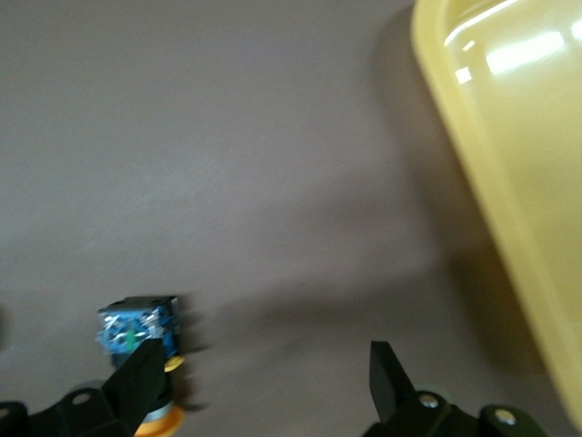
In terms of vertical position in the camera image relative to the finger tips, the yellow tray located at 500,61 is further up.
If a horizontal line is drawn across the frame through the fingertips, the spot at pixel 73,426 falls below it.
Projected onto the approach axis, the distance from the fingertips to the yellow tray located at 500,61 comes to 4 centimeters.
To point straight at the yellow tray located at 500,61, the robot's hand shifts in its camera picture up.
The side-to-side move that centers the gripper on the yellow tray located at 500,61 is 12 centimeters right.
